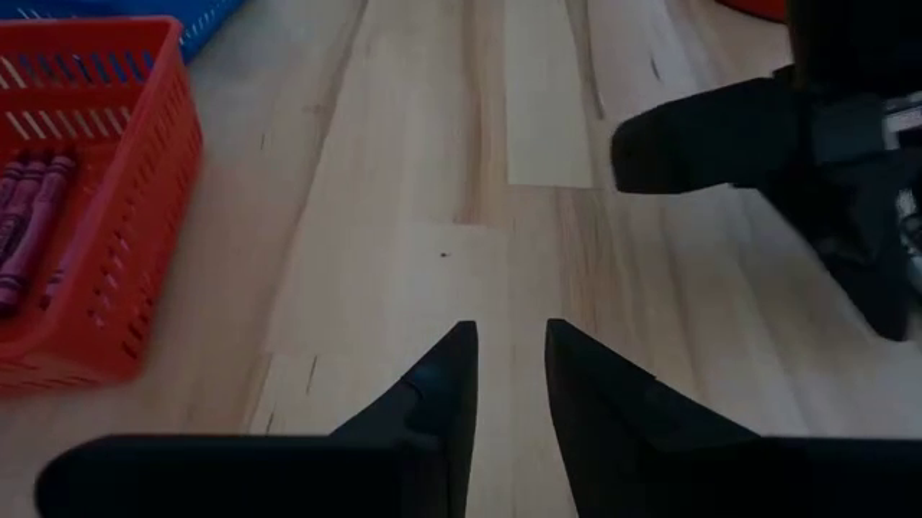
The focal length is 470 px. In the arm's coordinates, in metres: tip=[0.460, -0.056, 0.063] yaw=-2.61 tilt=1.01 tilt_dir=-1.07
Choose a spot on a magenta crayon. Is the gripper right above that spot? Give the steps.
Magenta crayon: at (20, 265)
Going straight down, the gripper lands at: (489, 428)
Error right in the image ≈ -0.182 m
Error up in the image ≈ 0.055 m
Image right, in the arm's axes = (cos(yaw), sin(yaw)) = (cos(-2.61), sin(-2.61)) = (-0.862, -0.507)
Image up, in the arm's axes = (-sin(yaw), cos(yaw)) = (0.507, -0.862)
Move = error right · image right + error up · image up = -0.182 · (-0.862, -0.507) + 0.055 · (0.507, -0.862) = (0.185, 0.045) m
Target = tip + move = (0.460, -0.056) + (0.185, 0.045) = (0.645, -0.011) m
Distance to move = √(0.185² + 0.045²) = 0.190 m
Lined up (within 0.02 m)? 0.190 ≥ 0.02, so no
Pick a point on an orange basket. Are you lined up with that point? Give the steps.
Orange basket: at (94, 79)
Going straight down, the gripper lands at: (489, 428)
Error right in the image ≈ -0.174 m
Error up in the image ≈ 0.134 m
Image right, in the arm's axes = (cos(yaw), sin(yaw)) = (cos(-2.61), sin(-2.61)) = (-0.862, -0.507)
Image up, in the arm's axes = (-sin(yaw), cos(yaw)) = (0.507, -0.862)
Move = error right · image right + error up · image up = -0.174 · (-0.862, -0.507) + 0.134 · (0.507, -0.862) = (0.218, -0.027) m
Target = tip + move = (0.460, -0.056) + (0.218, -0.027) = (0.678, -0.083) m
Distance to move = √(0.218² + (-0.027)²) = 0.220 m
Lined up (within 0.02 m)? 0.220 ≥ 0.02, so no
